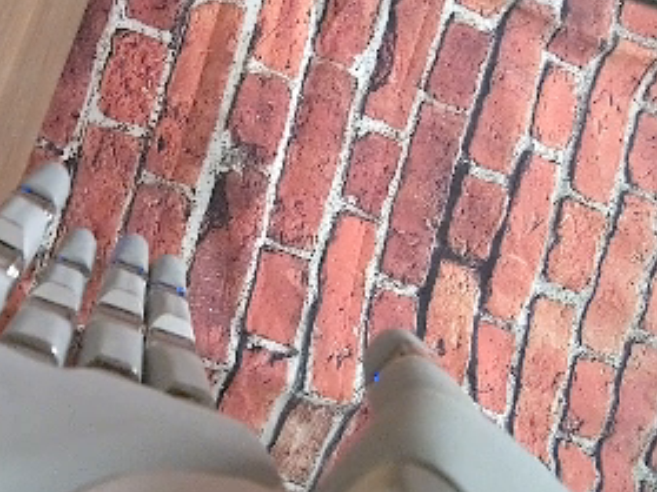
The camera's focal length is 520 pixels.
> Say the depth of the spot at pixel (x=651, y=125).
About 30.4 in.
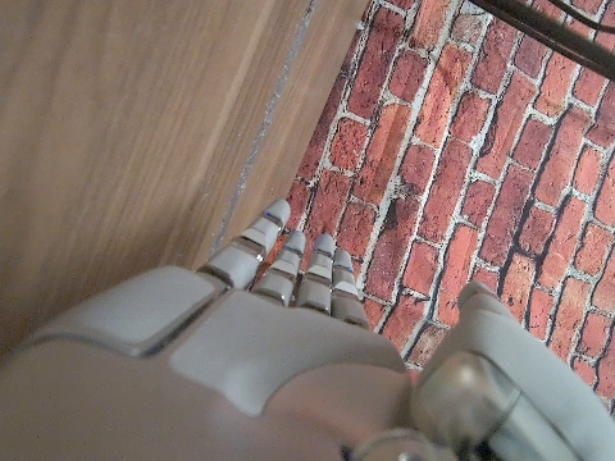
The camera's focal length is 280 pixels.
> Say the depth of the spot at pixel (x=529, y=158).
About 20.3 in.
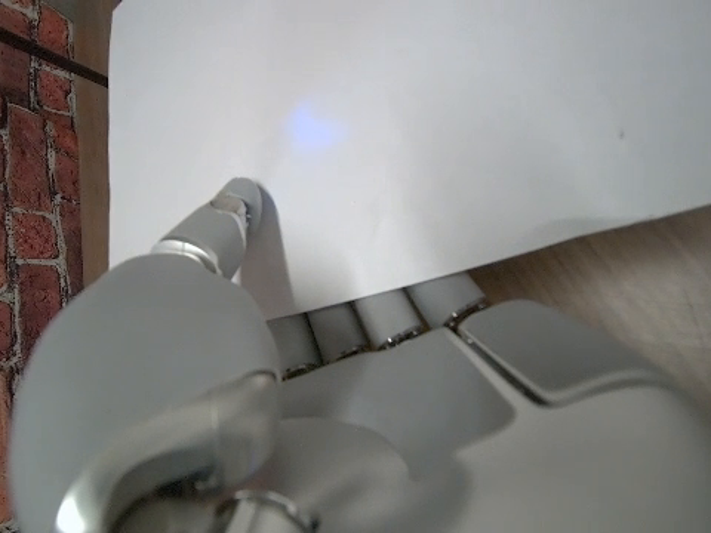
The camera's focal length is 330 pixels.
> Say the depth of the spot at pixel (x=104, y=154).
About 19.7 in.
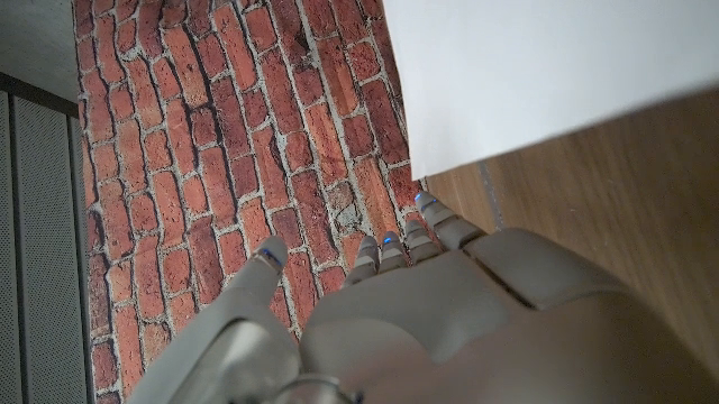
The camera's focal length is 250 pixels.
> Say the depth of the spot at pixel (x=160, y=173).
About 24.5 in.
